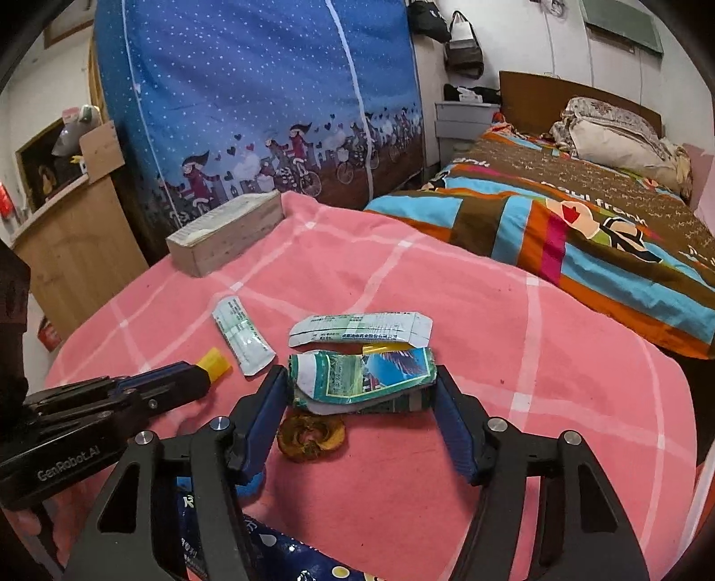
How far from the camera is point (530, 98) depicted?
1303mm

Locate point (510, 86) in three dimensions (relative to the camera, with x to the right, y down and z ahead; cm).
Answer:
(117.7, -159.5, 135.3)

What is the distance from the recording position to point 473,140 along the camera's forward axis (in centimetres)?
152.4

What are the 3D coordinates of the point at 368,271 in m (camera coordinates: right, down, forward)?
(0.010, -0.019, 0.195)

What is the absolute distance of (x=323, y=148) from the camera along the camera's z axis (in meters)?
0.85

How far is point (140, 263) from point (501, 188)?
1009 mm

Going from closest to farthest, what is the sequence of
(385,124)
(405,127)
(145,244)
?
1. (145,244)
2. (385,124)
3. (405,127)

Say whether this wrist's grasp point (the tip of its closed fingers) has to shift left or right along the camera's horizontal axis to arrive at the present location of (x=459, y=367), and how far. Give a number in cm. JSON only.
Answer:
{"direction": "right", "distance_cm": 5.1}

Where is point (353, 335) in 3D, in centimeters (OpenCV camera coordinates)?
(0.0, 1.8, 13.2)

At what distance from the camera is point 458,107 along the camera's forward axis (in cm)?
146.6

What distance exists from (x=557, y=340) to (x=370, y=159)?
112.6cm

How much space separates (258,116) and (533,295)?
803 millimetres

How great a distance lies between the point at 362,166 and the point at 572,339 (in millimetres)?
1082

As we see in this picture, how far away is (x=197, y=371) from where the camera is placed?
12.4cm

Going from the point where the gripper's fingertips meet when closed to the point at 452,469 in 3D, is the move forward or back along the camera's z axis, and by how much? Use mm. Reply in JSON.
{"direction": "back", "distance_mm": 40}

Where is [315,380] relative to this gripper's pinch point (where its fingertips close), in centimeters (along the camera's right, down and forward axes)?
(-1.7, -0.3, -2.0)

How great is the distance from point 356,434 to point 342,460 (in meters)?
0.01

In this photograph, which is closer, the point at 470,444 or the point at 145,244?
the point at 470,444

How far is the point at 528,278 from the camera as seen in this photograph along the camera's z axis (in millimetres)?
171

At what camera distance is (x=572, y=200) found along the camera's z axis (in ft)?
1.70

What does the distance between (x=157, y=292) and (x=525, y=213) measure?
507mm

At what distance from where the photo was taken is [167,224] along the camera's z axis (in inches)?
25.16

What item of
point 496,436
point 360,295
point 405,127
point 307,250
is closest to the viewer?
point 496,436

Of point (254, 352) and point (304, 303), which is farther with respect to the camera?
point (304, 303)

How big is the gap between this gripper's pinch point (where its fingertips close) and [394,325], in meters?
0.03

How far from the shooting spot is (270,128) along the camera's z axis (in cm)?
67.3

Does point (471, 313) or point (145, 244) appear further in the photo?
point (145, 244)
